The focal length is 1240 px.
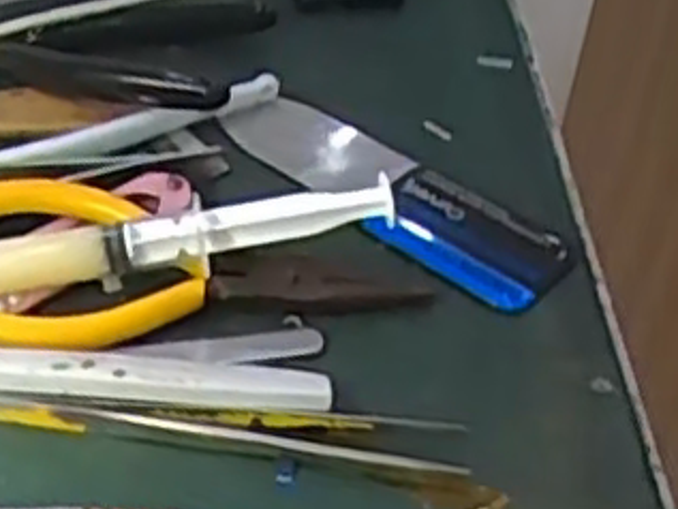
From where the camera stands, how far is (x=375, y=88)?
398 mm

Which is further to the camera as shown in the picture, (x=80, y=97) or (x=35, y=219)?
(x=80, y=97)

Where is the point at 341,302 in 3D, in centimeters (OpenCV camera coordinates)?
(0.0, 1.2, 32.6)

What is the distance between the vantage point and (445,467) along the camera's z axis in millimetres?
292

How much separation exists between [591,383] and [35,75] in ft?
0.627

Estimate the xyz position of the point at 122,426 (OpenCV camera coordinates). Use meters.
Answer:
(-0.051, 0.041, 0.290)

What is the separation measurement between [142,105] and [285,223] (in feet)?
0.246

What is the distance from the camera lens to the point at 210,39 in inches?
16.20

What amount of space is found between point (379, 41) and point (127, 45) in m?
0.085

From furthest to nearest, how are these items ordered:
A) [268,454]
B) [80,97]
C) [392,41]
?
[392,41] > [80,97] > [268,454]

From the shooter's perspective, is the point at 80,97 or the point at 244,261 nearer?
the point at 244,261

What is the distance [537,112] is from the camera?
399mm

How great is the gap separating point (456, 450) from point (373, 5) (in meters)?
0.191

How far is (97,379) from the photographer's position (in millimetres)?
290

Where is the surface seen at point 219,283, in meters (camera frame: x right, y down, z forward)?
(-0.031, 0.008, 0.321)

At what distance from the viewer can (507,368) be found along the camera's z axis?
0.322m

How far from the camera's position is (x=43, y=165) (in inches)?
13.61

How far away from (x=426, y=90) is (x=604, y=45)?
808mm

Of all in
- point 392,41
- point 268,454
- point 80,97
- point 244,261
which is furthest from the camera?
point 392,41

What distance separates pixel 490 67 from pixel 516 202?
6.8cm

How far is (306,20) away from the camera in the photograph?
1.394 ft

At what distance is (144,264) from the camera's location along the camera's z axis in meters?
0.318
